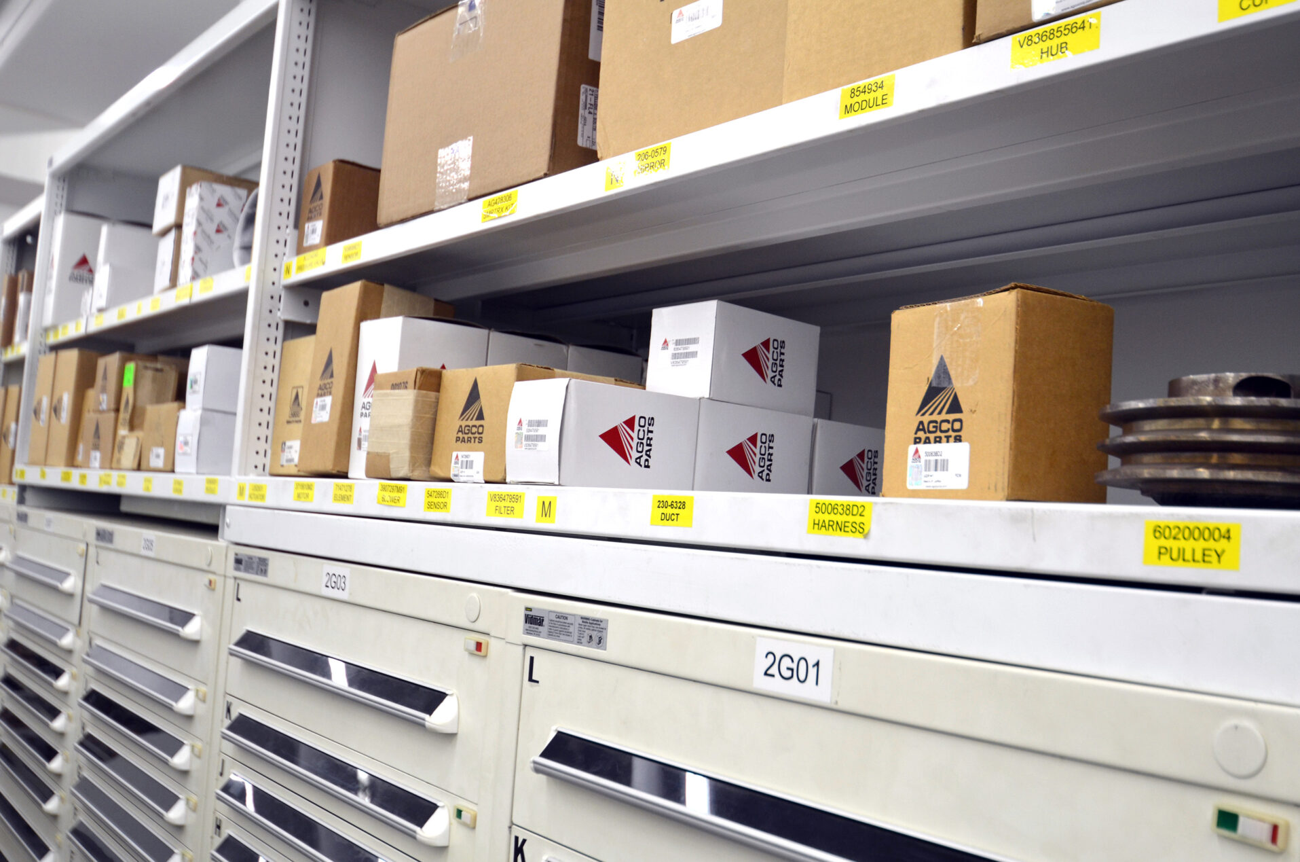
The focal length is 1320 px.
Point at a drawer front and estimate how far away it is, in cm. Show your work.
Position in the image: (375, 681)
Endpoints: (231, 627), (504, 733)
Size in the image = √((504 − 231)² + (733 − 627)²) = 293 px
Actual size ≈ 48.0 cm
Depth = focal length × actual size / size in the image = 1320 × 48.0 / 293 = 216.2 cm
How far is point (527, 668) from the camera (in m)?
1.914
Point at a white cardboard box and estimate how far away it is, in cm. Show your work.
Position in the image: (599, 436)
Endpoints: (507, 426), (694, 443)
Size in the image = √((694 − 507)² + (443 − 426)²) = 188 px
Actual size ≈ 27.5 cm
Depth = focal length × actual size / size in the image = 1320 × 27.5 / 188 = 193.1 cm
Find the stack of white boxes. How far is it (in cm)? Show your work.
Position in the image: (208, 412)
Endpoints: (200, 473), (218, 346)
Size in the image = √((218 − 200)² + (473 − 346)²) = 128 px
Actual size ≈ 29.6 cm
Depth = focal length × actual size / size in the image = 1320 × 29.6 / 128 = 305.2 cm
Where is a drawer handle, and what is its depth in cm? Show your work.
Position in the image: (352, 683)
Endpoints: (235, 641), (459, 719)
Size in the image = √((459 − 235)² + (719 − 641)²) = 237 px
Actual size ≈ 38.7 cm
Depth = focal length × actual size / size in the image = 1320 × 38.7 / 237 = 215.5 cm
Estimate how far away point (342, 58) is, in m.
2.855
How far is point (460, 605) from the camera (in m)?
2.034
